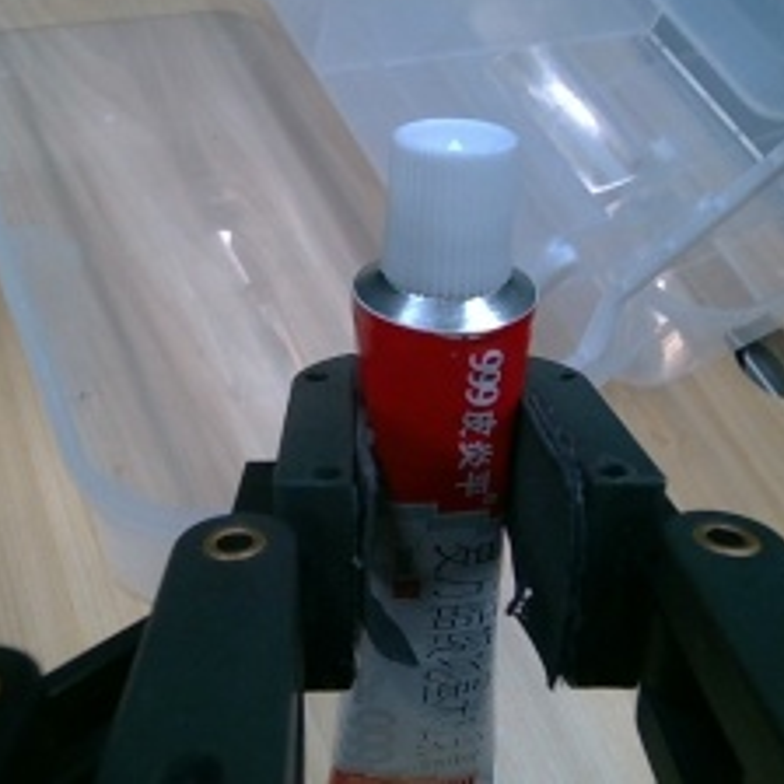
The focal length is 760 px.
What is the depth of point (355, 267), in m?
0.363
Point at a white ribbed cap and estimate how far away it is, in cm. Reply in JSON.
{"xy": [449, 169], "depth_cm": 8.0}
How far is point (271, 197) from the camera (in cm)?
37.2
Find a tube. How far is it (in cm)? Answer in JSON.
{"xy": [446, 299], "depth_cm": 8.6}
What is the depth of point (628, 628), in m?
0.077
